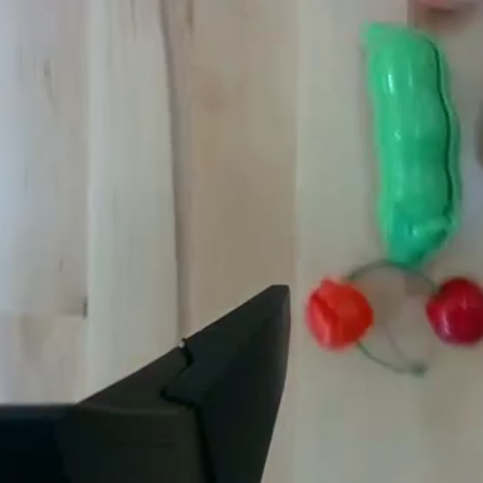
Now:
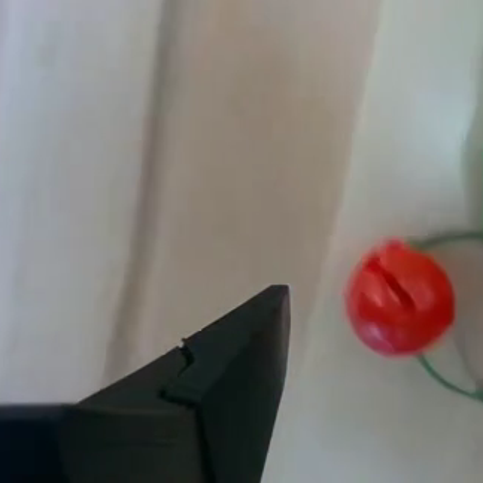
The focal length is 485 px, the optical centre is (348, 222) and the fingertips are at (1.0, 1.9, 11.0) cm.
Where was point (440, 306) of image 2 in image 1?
[361, 316]
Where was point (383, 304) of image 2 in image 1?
[323, 319]
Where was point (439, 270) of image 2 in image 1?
[357, 293]
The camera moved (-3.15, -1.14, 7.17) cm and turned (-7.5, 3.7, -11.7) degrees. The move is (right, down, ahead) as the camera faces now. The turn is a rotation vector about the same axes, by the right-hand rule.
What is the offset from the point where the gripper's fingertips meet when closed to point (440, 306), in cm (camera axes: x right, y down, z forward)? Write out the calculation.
In image 1: (361, 316)
Lens distortion: small
With the camera's turn undone = (361, 316) rotated by (7.5, -3.7, 11.7) degrees = (317, 249)
Shift in x = 317 - 440 = -123 px
Pixels from centre = 317 - 348 = -31 px
Depth = (focal length · move right - pixels from centre · move ahead) / shift = (485 · (-3.15) - (-31) · 7.17) / (-123) = (-1527.75 - (-222.27)) / (-123) = -1305.48 / (-123) = 10.6 cm
Right of the camera = (x - centre x) · depth / focal length = (440 - 348) · 10.6 / 485 = 2.0 cm
Down from the camera = (y - centre y) · depth / focal length = (306 - 222) · 10.6 / 485 = 1.8 cm
From the fingertips = (right, down, depth) - fingertips = (2.0, 1.8, 10.6) - (1.0, 1.9, 11.0) = (1.0, -0.1, -0.4) cm
Between the fingers? yes
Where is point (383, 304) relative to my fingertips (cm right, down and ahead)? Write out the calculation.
In image 1: (323, 319)
Lens distortion: small
With the camera's turn undone = (323, 319) rotated by (7.5, -3.7, 11.7) degrees = (280, 245)
Shift in x = 280 - 383 = -103 px
Pixels from centre = 280 - 348 = -68 px
Depth = (focal length · move right - pixels from centre · move ahead) / shift = (485 · (-3.15) - (-68) · 7.17) / (-103) = (-1527.75 - (-487.56)) / (-103) = -1040.19 / (-103) = 10.1 cm
Right of the camera = (x - centre x) · depth / focal length = (383 - 348) · 10.1 / 485 = 0.7 cm
Down from the camera = (y - centre y) · depth / focal length = (304 - 222) · 10.1 / 485 = 1.7 cm
From the fingertips = (right, down, depth) - fingertips = (0.7, 1.7, 10.1) - (1.0, 1.9, 11.0) = (-0.3, -0.2, -0.9) cm
Between the fingers? yes
